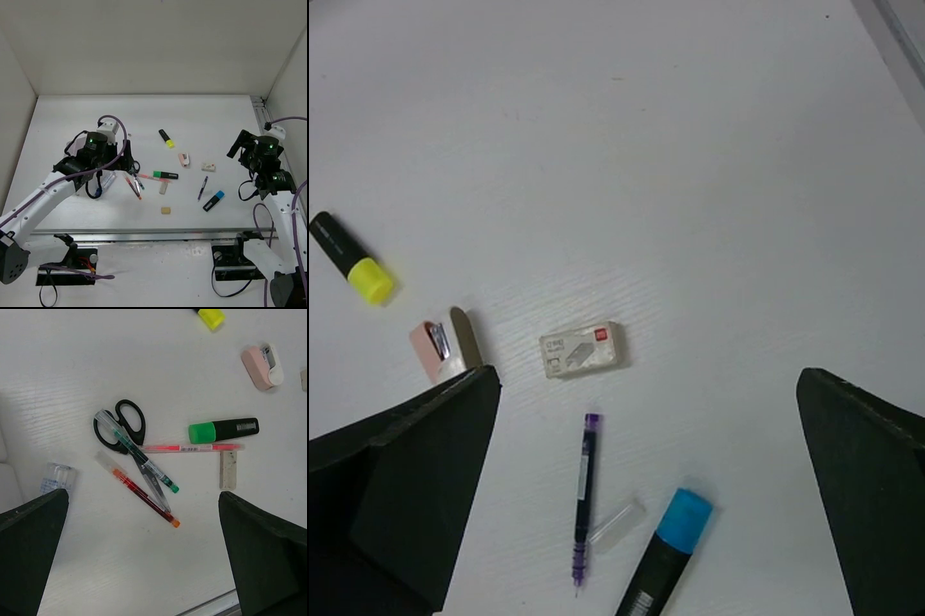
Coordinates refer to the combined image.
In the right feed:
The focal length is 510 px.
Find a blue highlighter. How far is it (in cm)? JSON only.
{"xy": [669, 554], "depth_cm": 31.7}
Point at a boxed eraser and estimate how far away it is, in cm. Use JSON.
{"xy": [582, 350], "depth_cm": 35.3}
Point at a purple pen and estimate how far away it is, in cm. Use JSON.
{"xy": [582, 496], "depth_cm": 34.6}
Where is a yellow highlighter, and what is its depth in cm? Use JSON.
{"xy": [350, 262], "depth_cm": 41.4}
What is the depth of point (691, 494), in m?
0.33
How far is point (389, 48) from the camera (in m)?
0.46
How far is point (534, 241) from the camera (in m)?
0.39
